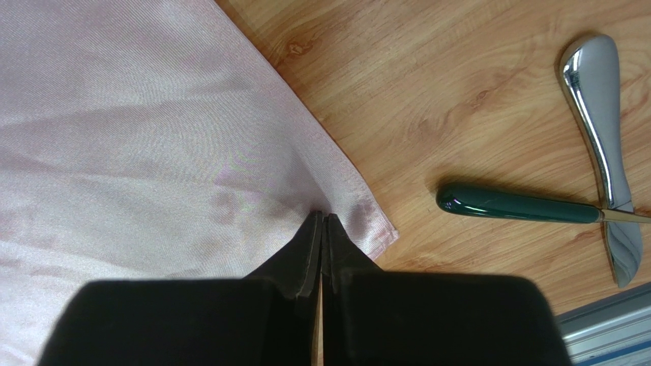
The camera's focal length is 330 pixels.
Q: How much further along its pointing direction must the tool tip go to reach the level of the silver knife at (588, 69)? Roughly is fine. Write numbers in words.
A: two centimetres
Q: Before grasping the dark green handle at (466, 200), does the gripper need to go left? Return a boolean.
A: false
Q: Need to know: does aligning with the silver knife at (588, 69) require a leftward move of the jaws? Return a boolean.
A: false
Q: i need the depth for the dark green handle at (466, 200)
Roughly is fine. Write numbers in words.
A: fourteen centimetres
